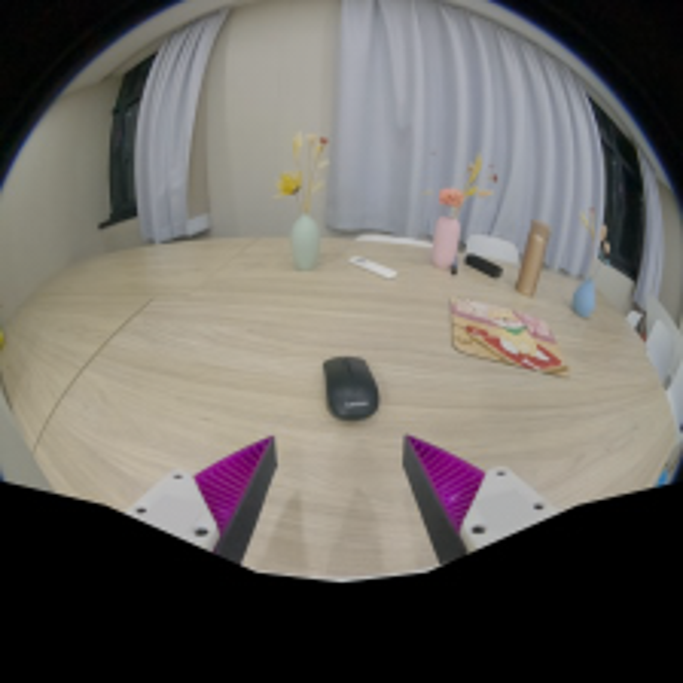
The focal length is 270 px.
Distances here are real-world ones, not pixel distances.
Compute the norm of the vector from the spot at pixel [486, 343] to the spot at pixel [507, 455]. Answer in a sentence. The actual distance between the spot at pixel [486, 343] and the spot at pixel [507, 455] is close to 22.6 centimetres.
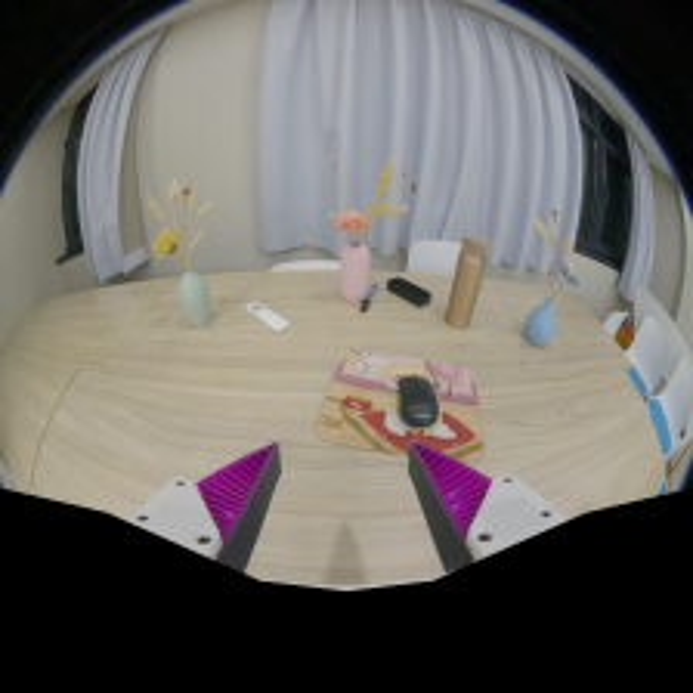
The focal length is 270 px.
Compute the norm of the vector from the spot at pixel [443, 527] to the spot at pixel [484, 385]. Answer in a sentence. The actual distance between the spot at pixel [443, 527] and the spot at pixel [484, 385] is close to 43.6 centimetres.
